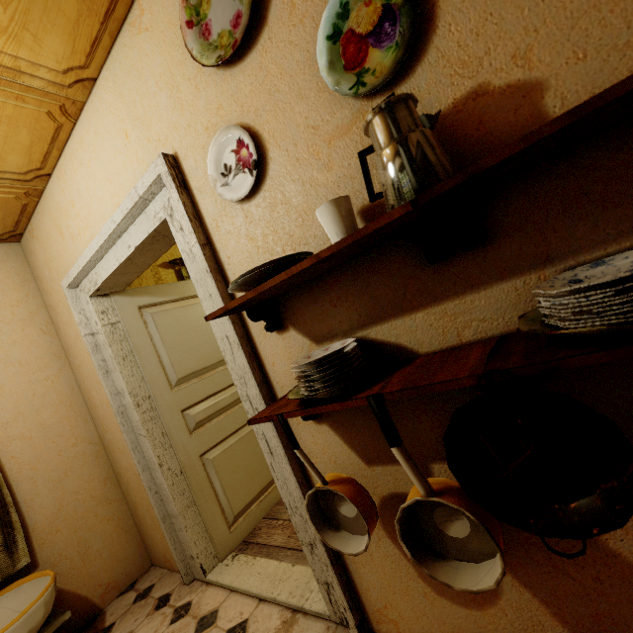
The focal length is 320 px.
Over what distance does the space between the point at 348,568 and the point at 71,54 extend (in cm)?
263

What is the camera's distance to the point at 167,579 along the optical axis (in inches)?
93.7

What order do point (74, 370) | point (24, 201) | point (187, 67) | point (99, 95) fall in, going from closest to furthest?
1. point (187, 67)
2. point (99, 95)
3. point (24, 201)
4. point (74, 370)

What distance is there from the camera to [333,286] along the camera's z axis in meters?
1.13

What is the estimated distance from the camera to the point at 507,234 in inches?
32.2

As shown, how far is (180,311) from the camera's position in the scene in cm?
263

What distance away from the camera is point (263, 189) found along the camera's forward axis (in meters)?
1.20

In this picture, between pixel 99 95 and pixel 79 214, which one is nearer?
pixel 99 95

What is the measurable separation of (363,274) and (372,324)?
17 centimetres

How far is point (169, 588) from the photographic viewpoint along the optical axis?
2.26m

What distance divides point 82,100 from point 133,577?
3.35 metres

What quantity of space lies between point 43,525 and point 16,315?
157 cm

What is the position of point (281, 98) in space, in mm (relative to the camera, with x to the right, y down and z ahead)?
(-119, -741, 1075)

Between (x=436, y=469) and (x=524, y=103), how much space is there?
3.52 ft

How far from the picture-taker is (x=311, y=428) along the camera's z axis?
4.40 ft

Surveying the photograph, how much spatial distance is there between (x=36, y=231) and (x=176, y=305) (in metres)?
1.15

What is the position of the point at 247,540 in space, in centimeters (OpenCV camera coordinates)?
(-53, 173, 245)

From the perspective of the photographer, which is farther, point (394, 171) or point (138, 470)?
point (138, 470)

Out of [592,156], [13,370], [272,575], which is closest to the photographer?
[592,156]

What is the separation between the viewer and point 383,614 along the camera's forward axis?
4.44 feet

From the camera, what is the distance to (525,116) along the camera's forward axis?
2.45 ft

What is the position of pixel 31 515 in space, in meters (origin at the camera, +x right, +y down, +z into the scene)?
(-2.00, 1.39, 2.21)

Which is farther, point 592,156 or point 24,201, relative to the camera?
point 24,201
